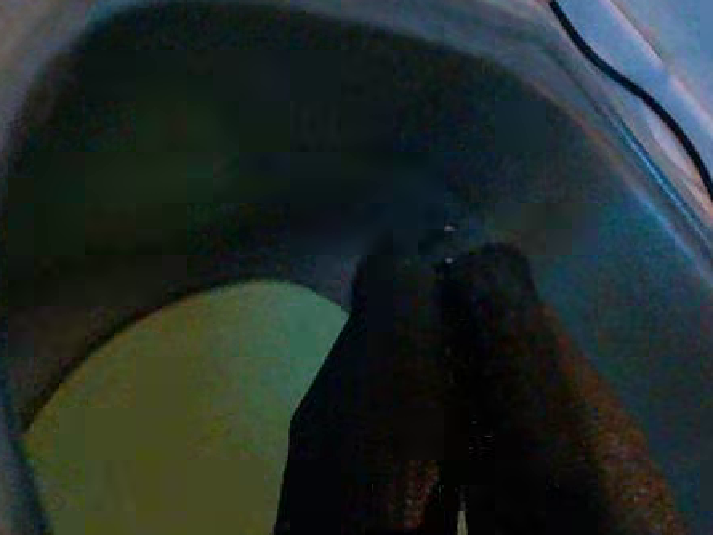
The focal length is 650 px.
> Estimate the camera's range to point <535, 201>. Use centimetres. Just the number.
36.9
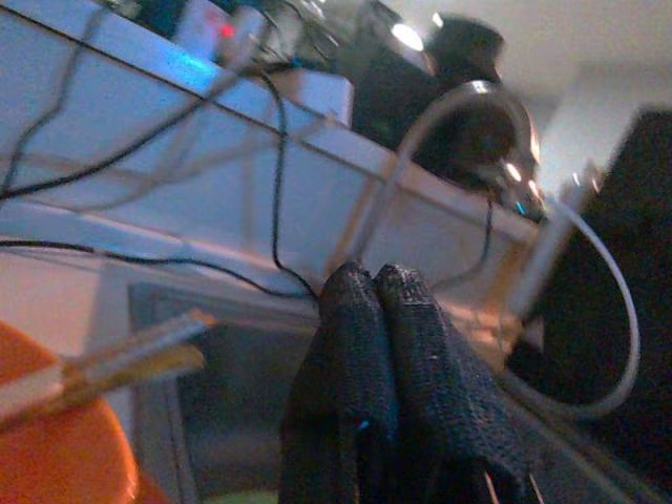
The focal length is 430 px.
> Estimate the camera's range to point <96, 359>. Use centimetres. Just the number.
20.5
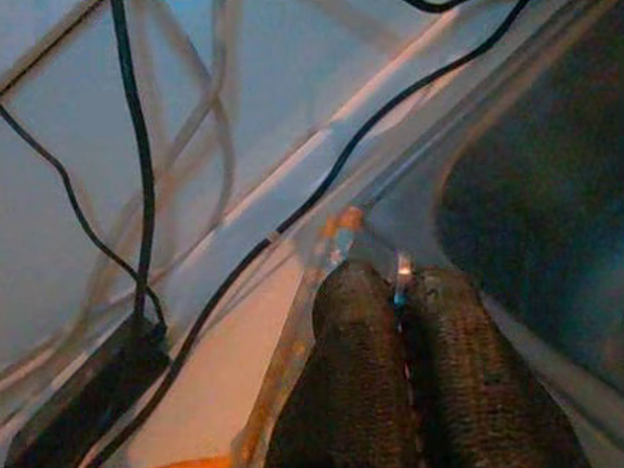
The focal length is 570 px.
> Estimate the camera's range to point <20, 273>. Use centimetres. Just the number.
41.2
